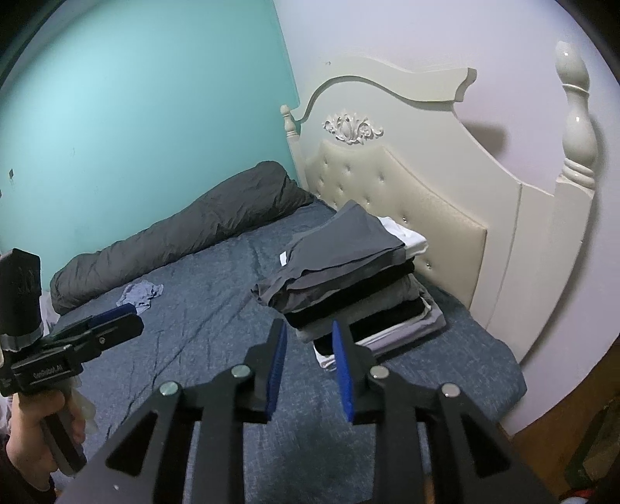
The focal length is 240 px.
Using depth, how far is the spot at pixel (194, 349) from the spot at pixel (428, 173)?
Answer: Approximately 0.776 meters.
Range to the spot at pixel (402, 172)?
Answer: Depth: 0.527 meters.
Please report the distance between the lens and the spot at pixel (489, 283).
Answer: Roughly 0.396 meters from the viewpoint.
Is the spot at pixel (428, 173) less than 0.2 meters from the camera? Answer yes or no.
Answer: no
Looking at this photo, would you say the spot at pixel (194, 349) is nearer to the camera than the spot at pixel (223, 104)? Answer yes or no.
Answer: yes
What's the distance from my viewpoint to the spot at pixel (166, 130)?
Answer: Roughly 0.980 meters.
Along the viewing direction, how far away is the spot at pixel (138, 162)?
Answer: Somewhere near 1.003 meters.
